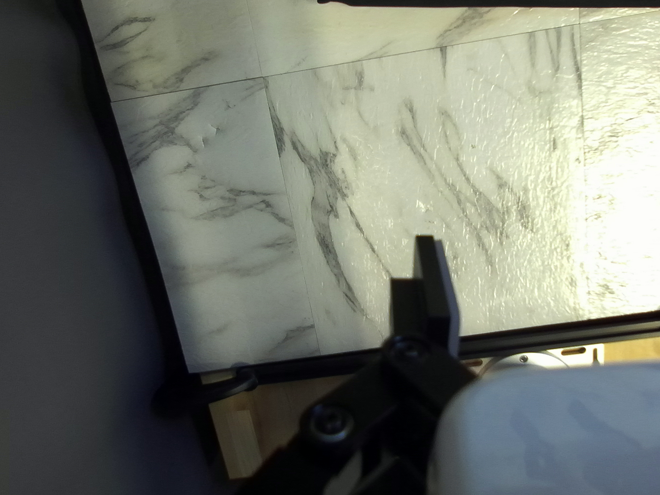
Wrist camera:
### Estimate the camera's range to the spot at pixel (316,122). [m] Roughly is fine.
0.50 m

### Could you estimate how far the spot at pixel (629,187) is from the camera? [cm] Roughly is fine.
49 cm

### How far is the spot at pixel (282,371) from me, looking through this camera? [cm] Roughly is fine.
57 cm

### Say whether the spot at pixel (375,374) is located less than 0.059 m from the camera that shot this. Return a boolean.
false

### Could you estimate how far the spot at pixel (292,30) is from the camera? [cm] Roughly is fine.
48 cm

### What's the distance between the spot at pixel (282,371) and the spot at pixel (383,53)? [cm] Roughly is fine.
36 cm

